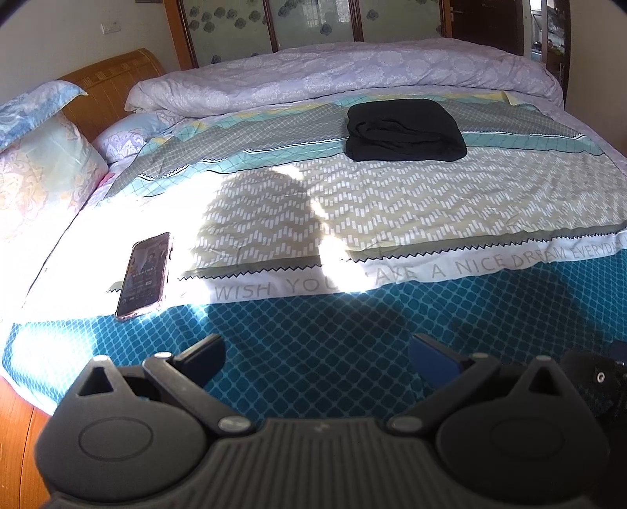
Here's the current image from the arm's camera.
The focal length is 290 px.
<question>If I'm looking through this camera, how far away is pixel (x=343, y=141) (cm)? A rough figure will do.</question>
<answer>56 cm from the camera.</answer>
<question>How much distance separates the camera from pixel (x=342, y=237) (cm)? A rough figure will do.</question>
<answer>The camera is 35 cm from pixel (x=342, y=237).</answer>
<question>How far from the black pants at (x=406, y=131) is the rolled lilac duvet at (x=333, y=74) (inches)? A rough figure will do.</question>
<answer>About 26 in, straight-line.</answer>
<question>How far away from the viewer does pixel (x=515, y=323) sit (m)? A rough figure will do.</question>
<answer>Somewhere near 0.23 m.</answer>
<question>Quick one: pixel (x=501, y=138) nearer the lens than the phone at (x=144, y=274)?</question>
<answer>no</answer>
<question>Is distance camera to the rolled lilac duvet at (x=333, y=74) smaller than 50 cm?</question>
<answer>no</answer>
